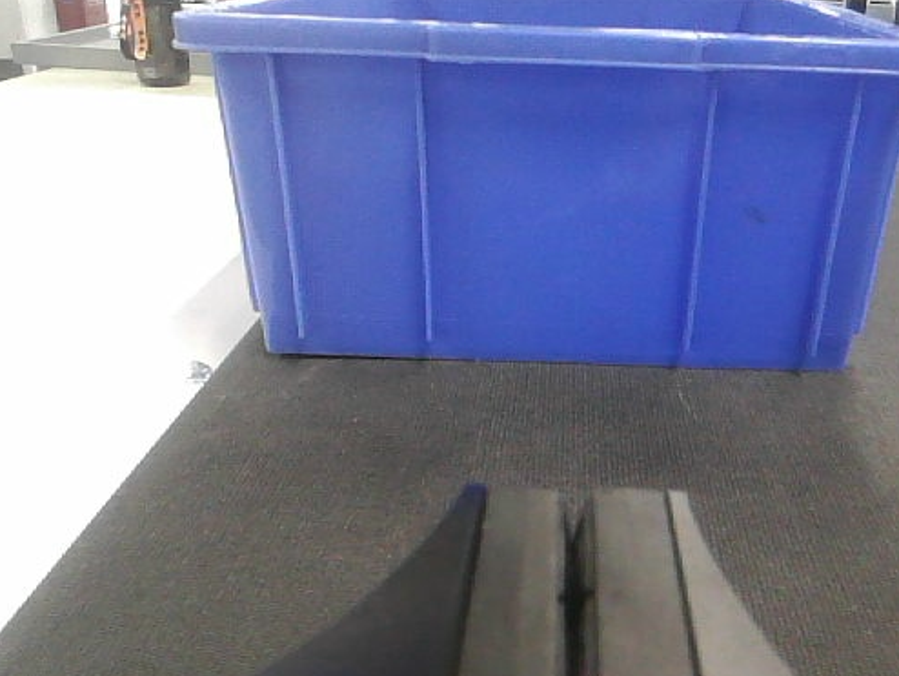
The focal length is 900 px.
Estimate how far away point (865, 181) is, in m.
0.431
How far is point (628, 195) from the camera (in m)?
0.431
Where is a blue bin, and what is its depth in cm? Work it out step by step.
Position in the image: (559, 199)
Opposite edges: (231, 158), (895, 180)
Size in the image = √((895 − 231)² + (180 − 158)²) = 664 px
Physical size ≈ 31.5 cm
Distance = focal length × physical size ÷ size in the image = 900 × 31.5 ÷ 664 = 42.7 cm
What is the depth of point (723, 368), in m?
0.478
